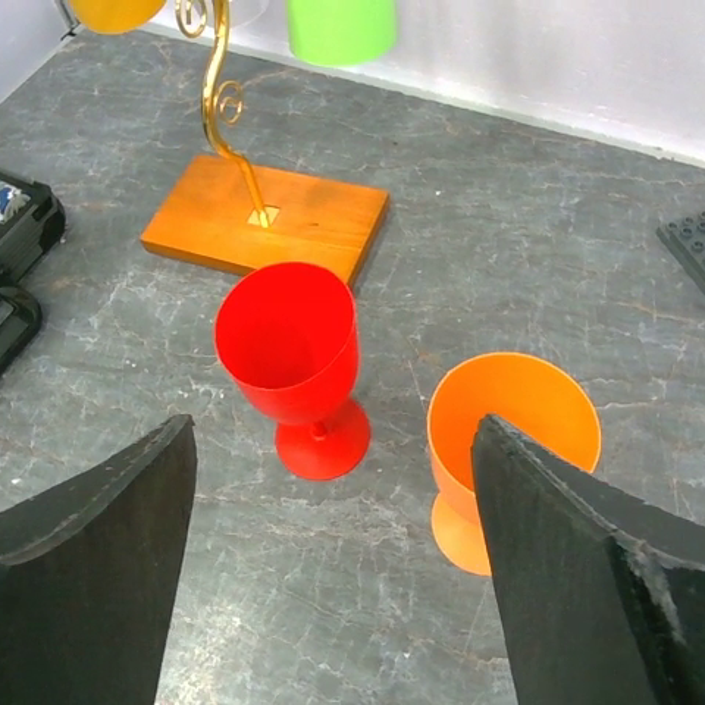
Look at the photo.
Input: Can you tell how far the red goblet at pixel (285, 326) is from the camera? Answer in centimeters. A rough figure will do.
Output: It's about 41 centimeters away.
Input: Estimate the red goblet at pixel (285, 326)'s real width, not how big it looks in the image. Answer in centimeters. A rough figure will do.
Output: Best guess: 7 centimeters.
